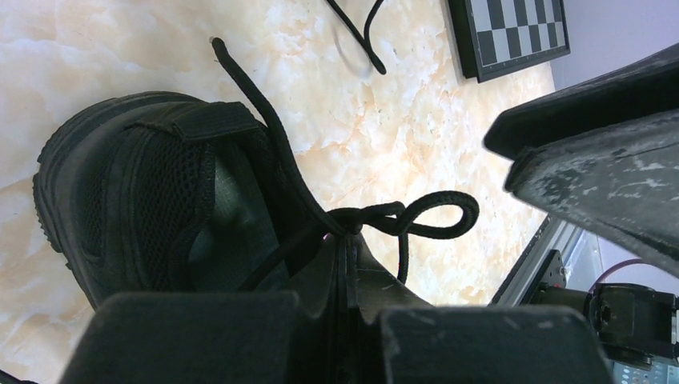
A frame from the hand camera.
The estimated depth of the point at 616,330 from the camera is 38 centimeters.
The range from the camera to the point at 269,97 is 22 centimeters.
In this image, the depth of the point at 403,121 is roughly 31 centimeters.
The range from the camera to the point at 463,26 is 36 centimeters.
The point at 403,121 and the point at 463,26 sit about 14 centimeters from each other.
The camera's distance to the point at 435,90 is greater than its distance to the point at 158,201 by 25 centimeters.
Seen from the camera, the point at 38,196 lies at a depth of 14 centimeters.
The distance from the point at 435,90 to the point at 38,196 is 31 centimeters.
